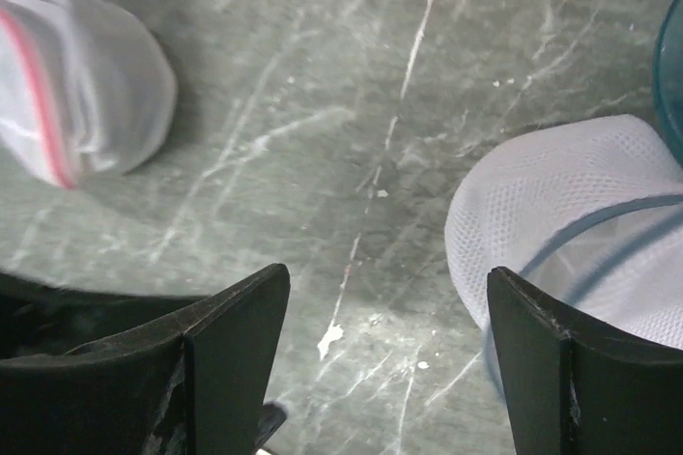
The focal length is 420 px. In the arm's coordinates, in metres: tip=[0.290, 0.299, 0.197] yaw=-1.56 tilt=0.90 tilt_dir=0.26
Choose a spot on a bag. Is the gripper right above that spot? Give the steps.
Bag: at (79, 72)
Going straight down, the gripper lands at: (469, 243)
Gap right in the picture ≈ -0.268 m
Gap up in the picture ≈ 0.126 m
Picture right, in the arm's axes = (cos(yaw), sin(yaw)) = (cos(-1.56), sin(-1.56)) = (0.011, -1.000)
Picture up, in the arm's axes = (-sin(yaw), cos(yaw)) = (1.000, 0.011)
Move = gap right · picture right + gap up · picture up = -0.268 · (0.011, -1.000) + 0.126 · (1.000, 0.011) = (0.123, 0.269) m
Goal = tip + move = (0.290, 0.299) + (0.123, 0.269) = (0.413, 0.568) m
Length of the move = √(0.123² + 0.269²) = 0.296 m
Lined up (within 0.02 m)? 0.296 ≥ 0.02, so no
